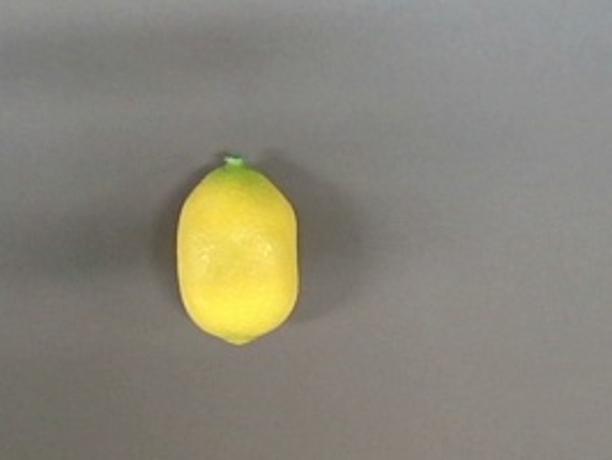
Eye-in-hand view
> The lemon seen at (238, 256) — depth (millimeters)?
418 millimeters
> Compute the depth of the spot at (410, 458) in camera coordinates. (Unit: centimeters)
51.1 centimeters
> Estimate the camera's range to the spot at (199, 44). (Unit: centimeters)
44.7 centimeters
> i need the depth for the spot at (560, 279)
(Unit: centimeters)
47.6 centimeters
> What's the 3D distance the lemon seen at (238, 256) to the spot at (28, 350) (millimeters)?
157 millimeters
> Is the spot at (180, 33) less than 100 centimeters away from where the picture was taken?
yes
